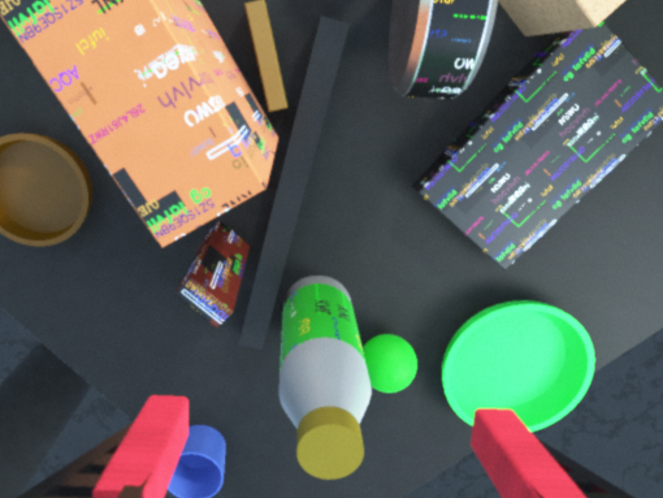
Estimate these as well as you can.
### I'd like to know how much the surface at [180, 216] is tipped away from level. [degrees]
0

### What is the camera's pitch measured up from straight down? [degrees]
20

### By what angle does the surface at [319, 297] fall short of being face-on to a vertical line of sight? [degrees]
90

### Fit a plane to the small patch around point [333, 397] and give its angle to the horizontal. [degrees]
69

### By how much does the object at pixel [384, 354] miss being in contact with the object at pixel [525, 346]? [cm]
2.1

